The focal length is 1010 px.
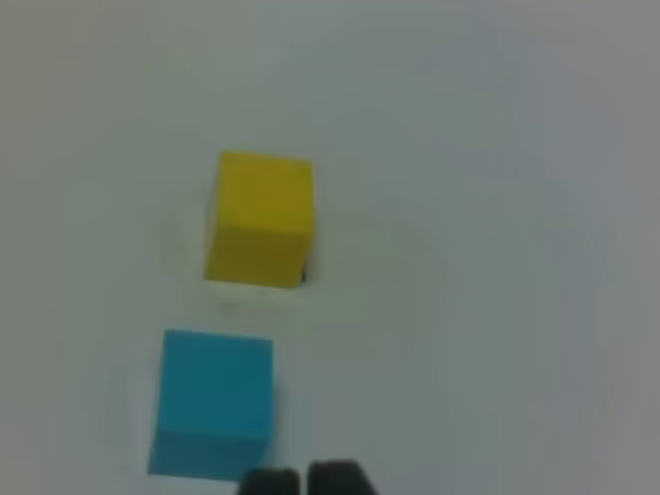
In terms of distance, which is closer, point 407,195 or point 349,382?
point 349,382

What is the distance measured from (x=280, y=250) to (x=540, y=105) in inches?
8.08

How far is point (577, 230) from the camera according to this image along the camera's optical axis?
0.502 meters

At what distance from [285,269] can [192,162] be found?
80 millimetres

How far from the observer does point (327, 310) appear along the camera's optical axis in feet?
1.435

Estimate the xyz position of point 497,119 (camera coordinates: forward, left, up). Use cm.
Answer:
(53.9, -8.7, 6.7)

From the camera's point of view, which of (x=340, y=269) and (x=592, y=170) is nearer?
(x=340, y=269)

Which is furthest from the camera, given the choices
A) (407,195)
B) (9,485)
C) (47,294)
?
(407,195)

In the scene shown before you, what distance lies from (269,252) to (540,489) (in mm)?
143

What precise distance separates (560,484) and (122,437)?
17.4 cm

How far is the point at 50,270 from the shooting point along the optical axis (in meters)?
0.415

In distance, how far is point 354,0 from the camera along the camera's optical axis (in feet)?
1.876

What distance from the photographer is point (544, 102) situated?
0.556m

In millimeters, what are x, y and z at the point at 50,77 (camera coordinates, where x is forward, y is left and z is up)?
(482, 134, 82)

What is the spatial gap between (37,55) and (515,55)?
260 millimetres

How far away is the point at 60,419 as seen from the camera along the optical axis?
37.6 centimetres

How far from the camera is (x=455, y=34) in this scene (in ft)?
1.886

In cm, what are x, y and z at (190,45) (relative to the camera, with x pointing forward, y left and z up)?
(51.9, 7.1, 10.3)

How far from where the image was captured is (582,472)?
419 millimetres

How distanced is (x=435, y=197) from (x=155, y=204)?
5.35 inches

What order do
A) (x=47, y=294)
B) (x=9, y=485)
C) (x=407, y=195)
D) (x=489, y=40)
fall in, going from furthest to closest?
(x=489, y=40)
(x=407, y=195)
(x=47, y=294)
(x=9, y=485)

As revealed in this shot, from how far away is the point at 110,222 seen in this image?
438mm

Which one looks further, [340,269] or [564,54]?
[564,54]
